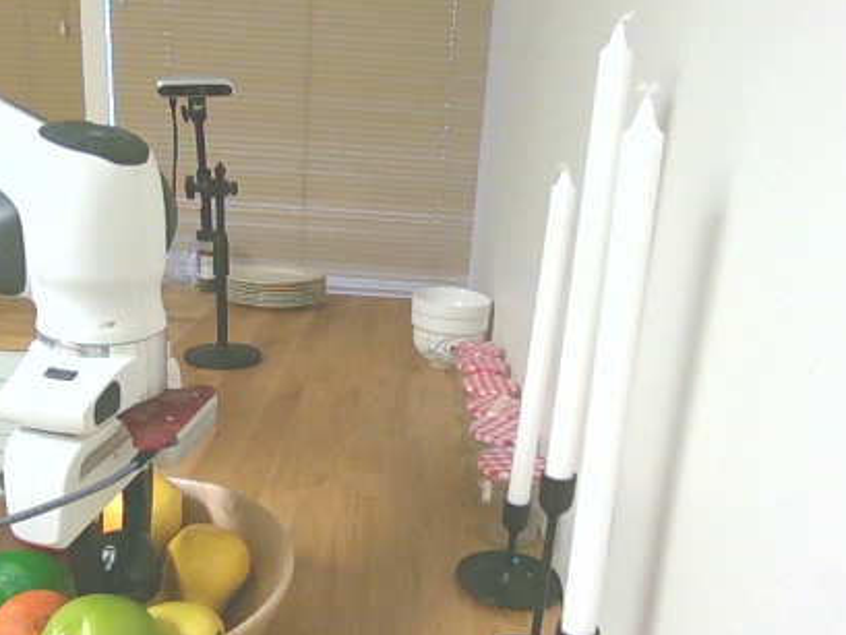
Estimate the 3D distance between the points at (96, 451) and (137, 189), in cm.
17.9
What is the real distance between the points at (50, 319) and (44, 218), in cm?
6.7
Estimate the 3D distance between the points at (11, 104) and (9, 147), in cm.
4.2
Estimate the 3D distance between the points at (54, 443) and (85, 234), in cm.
13.1
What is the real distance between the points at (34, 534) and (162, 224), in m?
0.216
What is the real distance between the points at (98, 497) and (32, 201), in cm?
20.1
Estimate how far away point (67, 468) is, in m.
0.503
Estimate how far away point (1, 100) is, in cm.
68.6
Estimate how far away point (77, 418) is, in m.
0.496
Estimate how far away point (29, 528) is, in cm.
51.5
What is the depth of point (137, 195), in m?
0.503
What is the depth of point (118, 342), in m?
0.535
